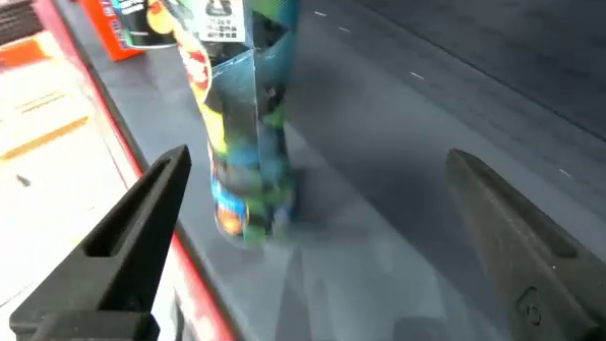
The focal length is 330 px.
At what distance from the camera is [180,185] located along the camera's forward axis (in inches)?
4.44

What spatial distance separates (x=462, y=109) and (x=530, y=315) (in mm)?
301

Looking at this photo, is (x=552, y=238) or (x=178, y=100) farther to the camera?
(x=178, y=100)

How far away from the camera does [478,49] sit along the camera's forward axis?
30.5 cm

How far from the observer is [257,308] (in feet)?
0.811

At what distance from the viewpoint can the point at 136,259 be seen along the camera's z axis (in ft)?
0.261

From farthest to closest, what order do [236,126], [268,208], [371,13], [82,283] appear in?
[371,13] > [268,208] > [236,126] > [82,283]

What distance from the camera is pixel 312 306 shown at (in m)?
0.252

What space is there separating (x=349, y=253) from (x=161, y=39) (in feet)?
0.746

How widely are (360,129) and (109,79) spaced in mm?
307

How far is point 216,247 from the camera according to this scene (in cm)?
27.3

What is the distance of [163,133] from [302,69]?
0.192m

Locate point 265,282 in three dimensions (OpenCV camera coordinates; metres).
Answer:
(-0.029, 0.088, 0.260)

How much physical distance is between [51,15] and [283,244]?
530 millimetres

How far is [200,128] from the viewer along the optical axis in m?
0.353

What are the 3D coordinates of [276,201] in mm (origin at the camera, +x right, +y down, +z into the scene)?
(-19, 21, 230)

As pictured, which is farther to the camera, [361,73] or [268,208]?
[361,73]

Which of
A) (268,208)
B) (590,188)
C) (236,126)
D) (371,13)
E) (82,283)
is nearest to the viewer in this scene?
(82,283)

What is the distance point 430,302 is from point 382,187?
10.8cm

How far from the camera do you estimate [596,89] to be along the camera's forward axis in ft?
0.830

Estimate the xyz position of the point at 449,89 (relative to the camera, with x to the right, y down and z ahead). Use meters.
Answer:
(0.151, -0.084, 0.343)

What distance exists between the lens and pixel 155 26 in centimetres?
24.3

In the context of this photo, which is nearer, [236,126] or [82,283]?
[82,283]
